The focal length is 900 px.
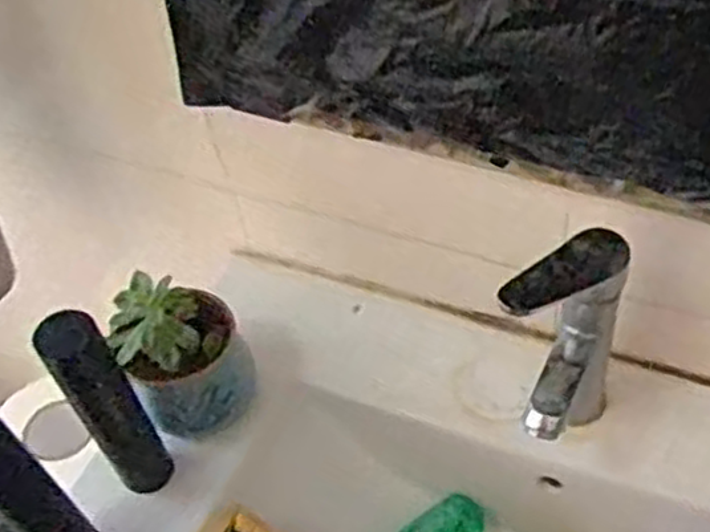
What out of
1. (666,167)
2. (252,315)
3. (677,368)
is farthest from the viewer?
(252,315)

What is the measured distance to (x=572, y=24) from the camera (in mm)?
534

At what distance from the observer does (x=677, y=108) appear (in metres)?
0.54

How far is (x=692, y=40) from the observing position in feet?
1.67

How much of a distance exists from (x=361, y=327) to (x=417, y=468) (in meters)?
0.14

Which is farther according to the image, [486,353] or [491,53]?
[486,353]

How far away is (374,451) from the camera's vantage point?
744mm

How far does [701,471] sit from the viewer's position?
26.65 inches

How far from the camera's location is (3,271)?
2.732ft

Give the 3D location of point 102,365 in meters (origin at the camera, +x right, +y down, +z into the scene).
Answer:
(-0.172, 0.073, 0.650)

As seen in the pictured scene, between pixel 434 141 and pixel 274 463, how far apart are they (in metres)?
0.29

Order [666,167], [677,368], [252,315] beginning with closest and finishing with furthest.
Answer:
[666,167] < [677,368] < [252,315]

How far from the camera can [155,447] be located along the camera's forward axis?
0.70 m

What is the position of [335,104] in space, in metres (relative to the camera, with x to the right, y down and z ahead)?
(-0.010, -0.111, 0.670)

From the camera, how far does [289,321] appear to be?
0.81 m

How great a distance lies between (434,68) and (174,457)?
0.35 metres

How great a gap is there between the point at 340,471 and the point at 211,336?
6.24 inches

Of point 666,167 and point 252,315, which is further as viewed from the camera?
point 252,315

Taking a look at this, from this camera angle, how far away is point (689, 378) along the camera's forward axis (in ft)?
2.33

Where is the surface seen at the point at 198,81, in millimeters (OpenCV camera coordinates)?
(-111, -132, 719)

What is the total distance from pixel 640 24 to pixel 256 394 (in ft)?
1.35

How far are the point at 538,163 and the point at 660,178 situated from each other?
0.09 meters

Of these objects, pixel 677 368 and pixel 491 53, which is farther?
pixel 677 368
